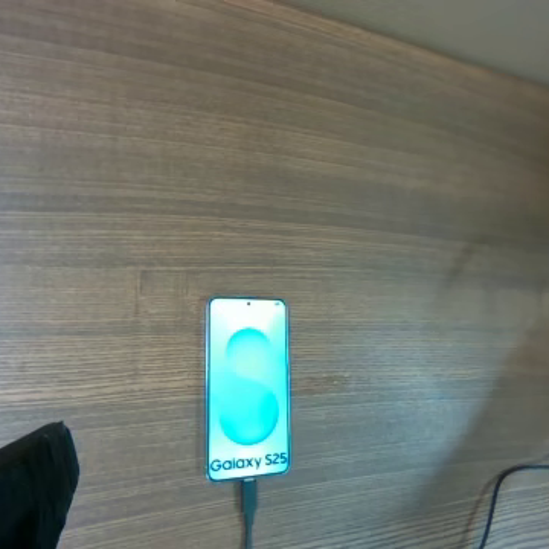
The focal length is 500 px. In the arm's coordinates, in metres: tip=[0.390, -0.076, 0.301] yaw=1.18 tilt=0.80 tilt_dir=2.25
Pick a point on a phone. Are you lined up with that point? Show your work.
Phone: at (249, 383)
Where the gripper would land if lowered vertically: (136, 403)
Offset right in the image ≈ 0.087 m
Offset up in the image ≈ 0.015 m
Image right, in the arm's axes = (cos(yaw), sin(yaw)) = (cos(1.18), sin(1.18)) = (0.381, 0.925)
Image up, in the arm's axes = (-sin(yaw), cos(yaw)) = (-0.925, 0.381)
Move = offset right * image right + offset up * image up = 0.087 * (0.381, 0.925) + 0.015 * (-0.925, 0.381) = (0.019, 0.086) m
New position = tip + move = (0.390, -0.076) + (0.019, 0.086) = (0.409, 0.010) m
Distance to move = sqrt(0.019^2 + 0.086^2) = 0.088 m
Lined up (within 0.02 m)? 0.088 >= 0.02, so no
